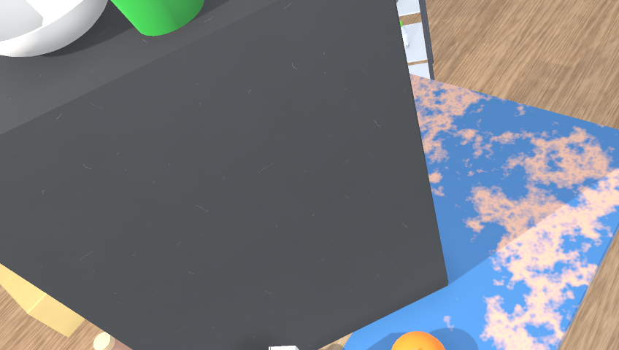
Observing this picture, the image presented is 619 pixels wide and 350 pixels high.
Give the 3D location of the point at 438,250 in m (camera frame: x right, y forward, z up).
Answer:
(0.188, 0.760, -0.110)

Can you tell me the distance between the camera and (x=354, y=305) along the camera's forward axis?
78.6 centimetres

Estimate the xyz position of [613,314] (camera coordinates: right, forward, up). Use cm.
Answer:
(92.3, 158.4, -42.4)

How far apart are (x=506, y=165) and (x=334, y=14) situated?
637 millimetres

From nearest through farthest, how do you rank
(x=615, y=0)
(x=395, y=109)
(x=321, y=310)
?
(x=395, y=109) < (x=321, y=310) < (x=615, y=0)

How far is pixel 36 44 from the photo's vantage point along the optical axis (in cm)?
41.8

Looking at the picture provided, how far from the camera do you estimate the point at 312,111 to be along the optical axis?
0.495 m

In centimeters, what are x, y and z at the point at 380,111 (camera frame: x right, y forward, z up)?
(7.2, 52.6, 6.4)

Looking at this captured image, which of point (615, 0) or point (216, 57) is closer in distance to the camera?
point (216, 57)

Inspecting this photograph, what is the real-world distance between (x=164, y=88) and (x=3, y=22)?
0.189m

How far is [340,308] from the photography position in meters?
0.777

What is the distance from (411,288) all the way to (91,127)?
1.826 ft

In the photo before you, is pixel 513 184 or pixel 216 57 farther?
pixel 513 184

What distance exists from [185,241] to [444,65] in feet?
6.946

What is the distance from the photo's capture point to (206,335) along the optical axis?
701 mm

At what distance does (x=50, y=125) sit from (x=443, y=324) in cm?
63.9

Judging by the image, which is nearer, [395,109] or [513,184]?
[395,109]

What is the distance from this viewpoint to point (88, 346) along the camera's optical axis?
6.752 feet

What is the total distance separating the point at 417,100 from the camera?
1120mm

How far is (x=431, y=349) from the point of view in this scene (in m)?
0.725

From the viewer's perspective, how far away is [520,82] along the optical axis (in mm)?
2251

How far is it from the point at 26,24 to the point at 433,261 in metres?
0.600

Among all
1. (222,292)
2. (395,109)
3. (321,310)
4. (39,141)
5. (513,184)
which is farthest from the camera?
(513,184)
